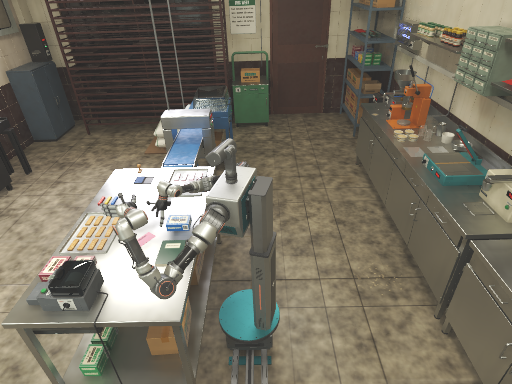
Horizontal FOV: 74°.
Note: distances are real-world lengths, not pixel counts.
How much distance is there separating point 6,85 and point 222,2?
11.592 feet

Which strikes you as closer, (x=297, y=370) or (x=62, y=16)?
(x=297, y=370)

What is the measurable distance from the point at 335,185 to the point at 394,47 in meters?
2.324

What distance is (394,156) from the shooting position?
10.848 feet

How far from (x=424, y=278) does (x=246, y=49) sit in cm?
467.2

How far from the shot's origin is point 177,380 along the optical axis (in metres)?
2.076

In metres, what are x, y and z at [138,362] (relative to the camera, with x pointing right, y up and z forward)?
(-0.758, -1.099, 2.182)

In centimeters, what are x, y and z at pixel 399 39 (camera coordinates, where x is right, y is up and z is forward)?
(189.8, 201.7, 447.4)

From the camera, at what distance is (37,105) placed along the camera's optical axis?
5432mm

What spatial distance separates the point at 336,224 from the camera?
3.626 m

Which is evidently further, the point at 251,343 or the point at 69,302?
the point at 251,343

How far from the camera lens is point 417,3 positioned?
13.842ft

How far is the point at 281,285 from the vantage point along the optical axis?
2941 millimetres

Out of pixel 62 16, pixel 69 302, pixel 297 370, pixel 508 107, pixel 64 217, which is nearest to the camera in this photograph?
pixel 69 302

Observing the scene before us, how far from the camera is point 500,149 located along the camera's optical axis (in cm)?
281.2

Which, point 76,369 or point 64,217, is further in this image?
point 64,217

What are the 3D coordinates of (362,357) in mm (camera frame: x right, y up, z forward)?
(746, -1159, 2369)

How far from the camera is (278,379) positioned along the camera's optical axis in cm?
225.9

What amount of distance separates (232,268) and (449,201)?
6.125 ft

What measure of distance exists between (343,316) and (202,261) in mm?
1232

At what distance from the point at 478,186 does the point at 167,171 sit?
98.65 inches

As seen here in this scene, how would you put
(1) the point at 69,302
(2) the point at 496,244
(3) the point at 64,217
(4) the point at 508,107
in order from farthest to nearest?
(3) the point at 64,217 > (4) the point at 508,107 > (2) the point at 496,244 > (1) the point at 69,302

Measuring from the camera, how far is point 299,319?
2646 mm
